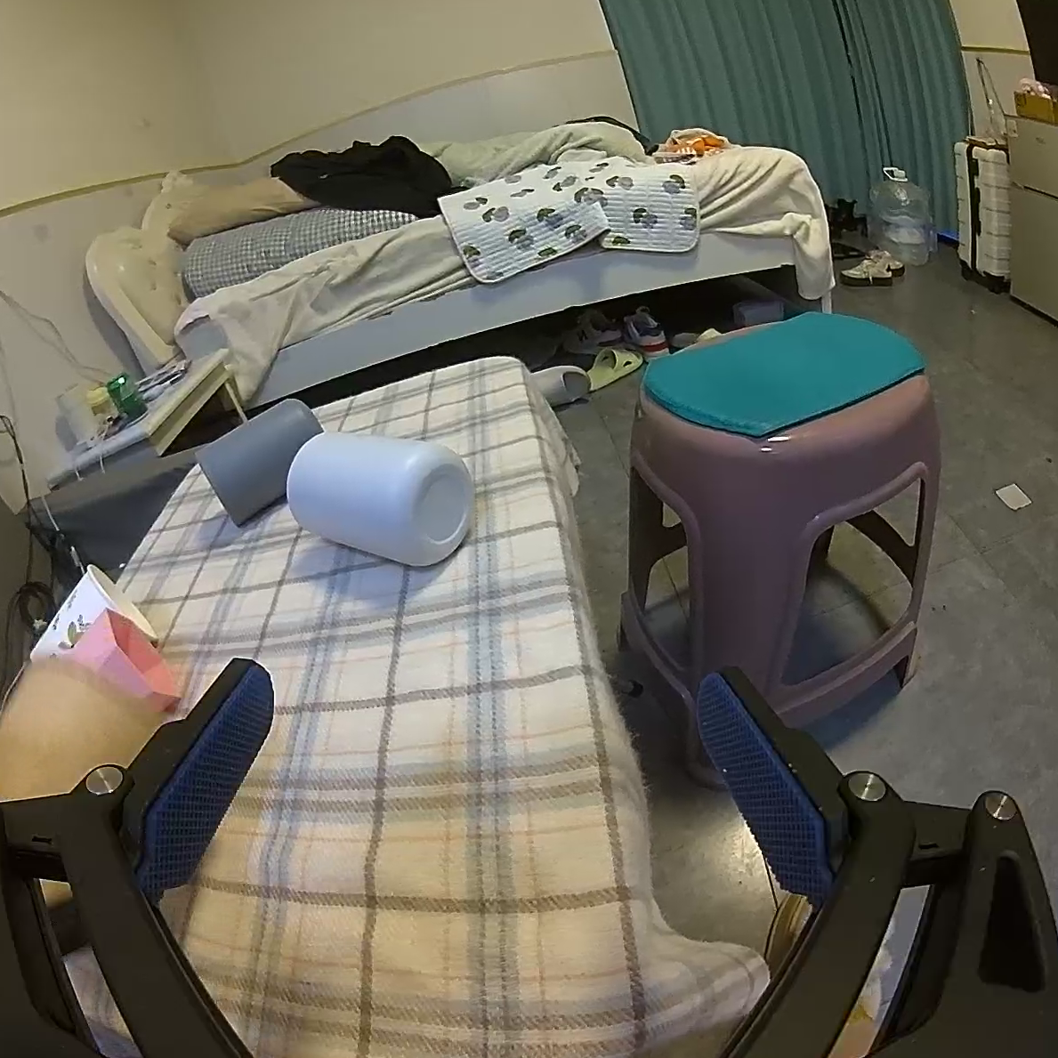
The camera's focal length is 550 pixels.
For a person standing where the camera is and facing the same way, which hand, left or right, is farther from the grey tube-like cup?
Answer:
Right
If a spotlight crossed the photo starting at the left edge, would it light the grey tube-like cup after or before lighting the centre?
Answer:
Before
